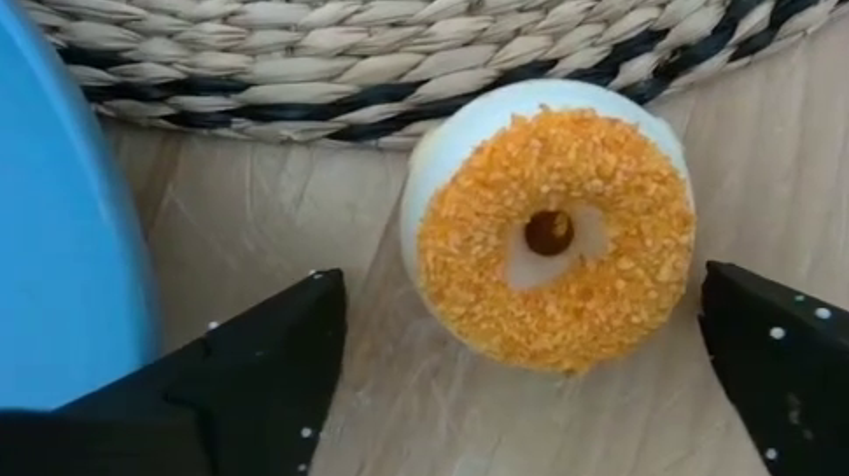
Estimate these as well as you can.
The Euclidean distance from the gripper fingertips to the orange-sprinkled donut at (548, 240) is 2 cm.
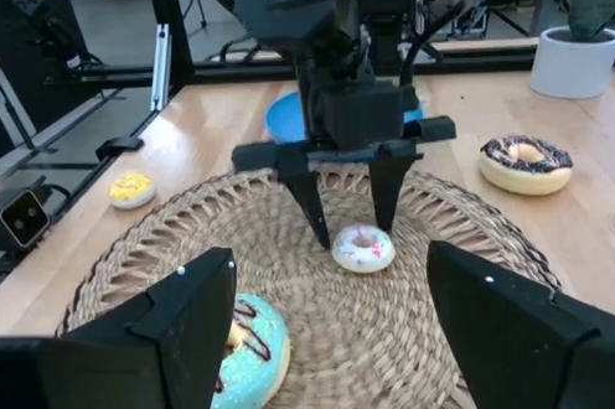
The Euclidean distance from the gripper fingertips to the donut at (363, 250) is 20 cm.
